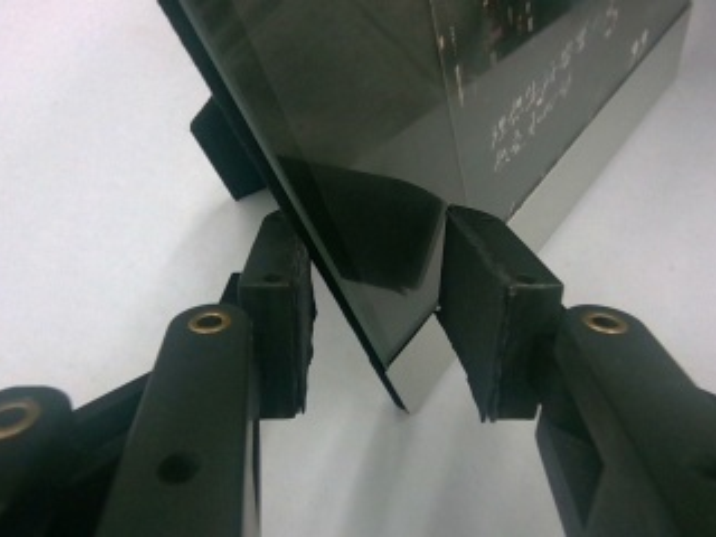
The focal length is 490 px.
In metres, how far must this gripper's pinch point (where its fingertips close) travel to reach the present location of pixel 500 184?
0.035

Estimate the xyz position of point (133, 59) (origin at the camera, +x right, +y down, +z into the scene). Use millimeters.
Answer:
(-107, -100, 228)

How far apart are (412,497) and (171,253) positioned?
11.2 centimetres

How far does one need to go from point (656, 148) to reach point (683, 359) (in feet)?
0.250

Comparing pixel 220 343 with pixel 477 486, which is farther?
pixel 477 486

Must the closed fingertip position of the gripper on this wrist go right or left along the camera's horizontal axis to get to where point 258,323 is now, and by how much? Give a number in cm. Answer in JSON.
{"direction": "left", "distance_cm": 1.8}

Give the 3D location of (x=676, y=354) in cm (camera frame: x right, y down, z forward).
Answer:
(8.8, 2.4, 13.5)

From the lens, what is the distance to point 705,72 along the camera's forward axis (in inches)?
7.22

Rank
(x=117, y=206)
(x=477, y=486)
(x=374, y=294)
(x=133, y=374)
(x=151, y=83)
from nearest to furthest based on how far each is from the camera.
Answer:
(x=374, y=294) < (x=477, y=486) < (x=133, y=374) < (x=117, y=206) < (x=151, y=83)

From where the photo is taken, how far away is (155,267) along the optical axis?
0.168 m

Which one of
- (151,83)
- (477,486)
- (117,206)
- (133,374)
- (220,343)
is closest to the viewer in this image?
(220,343)

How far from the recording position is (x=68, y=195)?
0.623ft

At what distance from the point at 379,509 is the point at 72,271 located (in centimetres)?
13.3

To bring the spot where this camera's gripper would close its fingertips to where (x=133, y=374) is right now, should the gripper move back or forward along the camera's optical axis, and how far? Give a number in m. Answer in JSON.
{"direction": "forward", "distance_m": 0.042}

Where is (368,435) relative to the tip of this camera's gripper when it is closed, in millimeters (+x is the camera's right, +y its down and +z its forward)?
(0, 50, 26)

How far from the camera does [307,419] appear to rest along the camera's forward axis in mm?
137

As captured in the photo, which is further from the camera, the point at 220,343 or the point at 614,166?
the point at 614,166

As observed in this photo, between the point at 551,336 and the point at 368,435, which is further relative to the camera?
the point at 368,435

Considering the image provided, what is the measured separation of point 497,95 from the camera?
10.0cm

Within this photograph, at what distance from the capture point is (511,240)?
0.291ft

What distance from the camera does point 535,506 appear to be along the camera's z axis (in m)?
0.121

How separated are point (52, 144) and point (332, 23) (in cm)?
18.7

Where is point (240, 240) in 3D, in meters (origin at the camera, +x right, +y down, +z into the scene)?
(-0.041, -0.010, 0.170)

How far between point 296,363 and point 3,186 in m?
0.185

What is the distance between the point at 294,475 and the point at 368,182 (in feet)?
0.284

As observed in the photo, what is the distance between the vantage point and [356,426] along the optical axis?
0.135 m

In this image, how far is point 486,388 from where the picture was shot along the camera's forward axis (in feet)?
0.274
